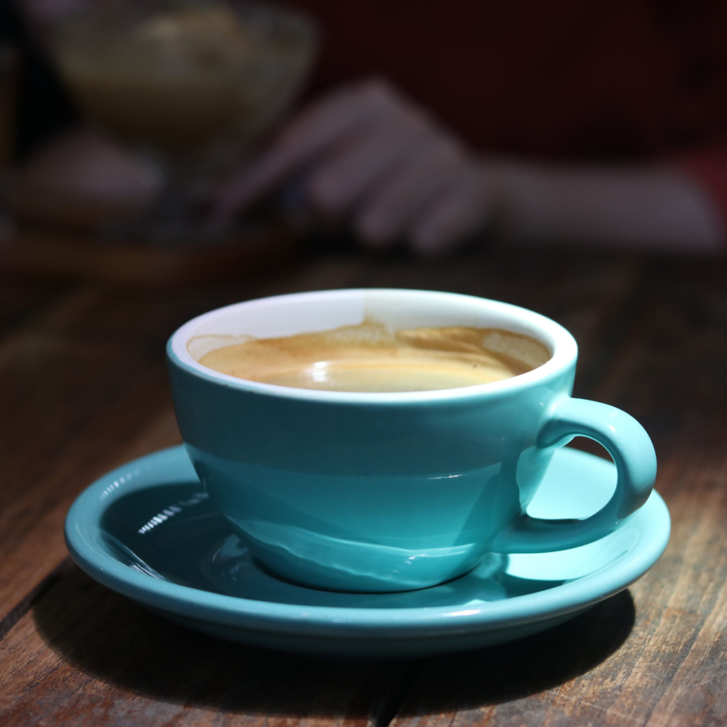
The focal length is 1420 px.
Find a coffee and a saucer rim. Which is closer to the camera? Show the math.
Coffee: pixel (381, 359), depth ≈ 41.5 cm
Saucer rim: pixel (339, 615), depth ≈ 31.6 cm
Compare the depths: 31.6 < 41.5
Answer: saucer rim
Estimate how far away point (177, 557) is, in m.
0.378
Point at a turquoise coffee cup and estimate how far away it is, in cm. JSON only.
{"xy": [392, 446], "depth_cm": 33.3}
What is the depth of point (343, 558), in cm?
35.0
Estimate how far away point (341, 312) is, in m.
0.409
